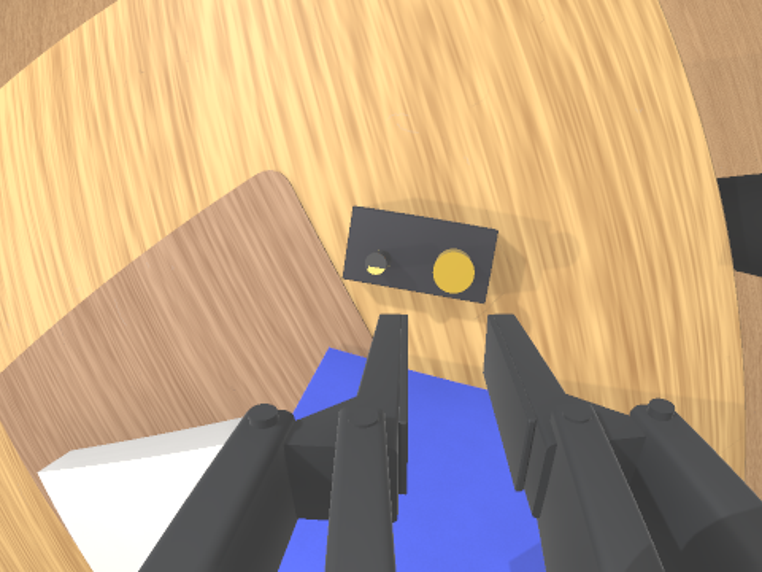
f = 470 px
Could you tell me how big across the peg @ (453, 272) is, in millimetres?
16

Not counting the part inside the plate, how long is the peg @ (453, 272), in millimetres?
18

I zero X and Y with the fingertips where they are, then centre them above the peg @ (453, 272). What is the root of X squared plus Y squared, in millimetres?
9

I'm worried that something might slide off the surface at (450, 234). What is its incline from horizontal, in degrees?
0

